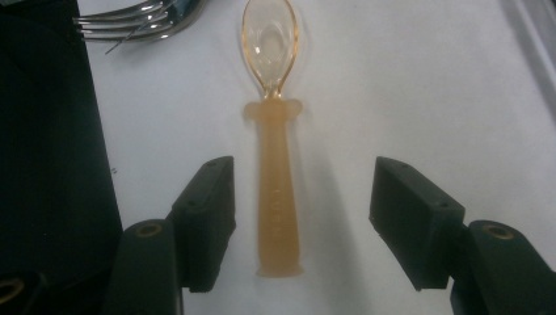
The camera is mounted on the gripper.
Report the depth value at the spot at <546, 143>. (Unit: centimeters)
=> roughly 13.9 cm
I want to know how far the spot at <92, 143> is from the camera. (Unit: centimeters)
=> roughly 15.4 cm
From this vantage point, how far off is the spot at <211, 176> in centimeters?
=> roughly 8.6 cm
